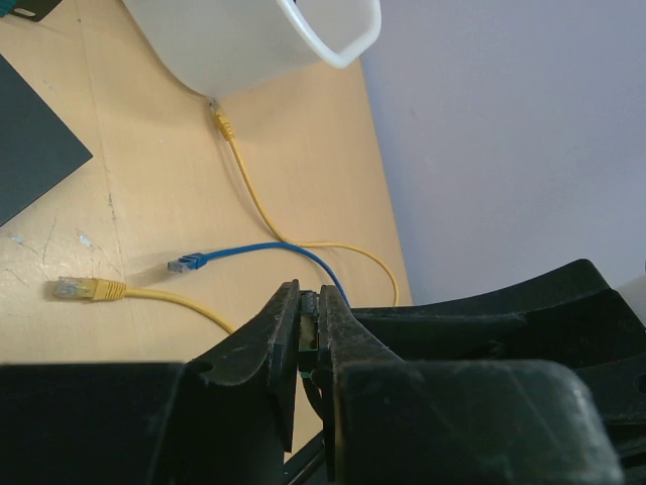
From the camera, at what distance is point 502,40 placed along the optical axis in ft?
2.31

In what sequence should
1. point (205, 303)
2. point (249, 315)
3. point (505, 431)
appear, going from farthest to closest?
point (249, 315)
point (205, 303)
point (505, 431)

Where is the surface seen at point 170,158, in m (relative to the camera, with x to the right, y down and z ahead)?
(-0.133, -0.077, 0.337)

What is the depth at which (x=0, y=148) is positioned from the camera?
210 mm

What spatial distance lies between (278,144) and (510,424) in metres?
0.48

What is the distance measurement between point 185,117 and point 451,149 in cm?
55.2

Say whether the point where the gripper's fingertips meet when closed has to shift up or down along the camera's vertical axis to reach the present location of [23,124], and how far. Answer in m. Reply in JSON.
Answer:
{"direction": "up", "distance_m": 0.086}

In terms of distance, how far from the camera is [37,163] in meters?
0.22

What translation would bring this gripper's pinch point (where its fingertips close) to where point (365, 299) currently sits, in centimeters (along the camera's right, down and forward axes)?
(6.8, 6.3, 46.2)

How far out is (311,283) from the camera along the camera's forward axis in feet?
1.60

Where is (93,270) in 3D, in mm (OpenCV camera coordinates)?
(-156, 15, 263)

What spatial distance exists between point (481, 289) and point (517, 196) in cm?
18.3

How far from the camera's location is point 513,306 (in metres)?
0.17

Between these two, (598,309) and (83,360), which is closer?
(598,309)

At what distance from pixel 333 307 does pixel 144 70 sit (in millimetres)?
316

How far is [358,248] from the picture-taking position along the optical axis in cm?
62.6

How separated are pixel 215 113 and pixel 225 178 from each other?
0.06m

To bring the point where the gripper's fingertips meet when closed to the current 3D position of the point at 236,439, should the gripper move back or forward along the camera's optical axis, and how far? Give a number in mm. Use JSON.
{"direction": "back", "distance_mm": 94}

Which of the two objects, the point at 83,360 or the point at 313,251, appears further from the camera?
the point at 313,251

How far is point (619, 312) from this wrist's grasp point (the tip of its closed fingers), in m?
0.12

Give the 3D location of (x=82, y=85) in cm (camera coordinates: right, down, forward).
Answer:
(-17.5, -11.7, 28.1)

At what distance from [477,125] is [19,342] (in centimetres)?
74.4

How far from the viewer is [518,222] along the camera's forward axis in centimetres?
71.4

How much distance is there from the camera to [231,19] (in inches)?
11.45

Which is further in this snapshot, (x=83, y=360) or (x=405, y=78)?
(x=405, y=78)

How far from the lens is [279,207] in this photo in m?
0.46

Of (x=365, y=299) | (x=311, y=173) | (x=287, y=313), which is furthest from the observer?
(x=365, y=299)
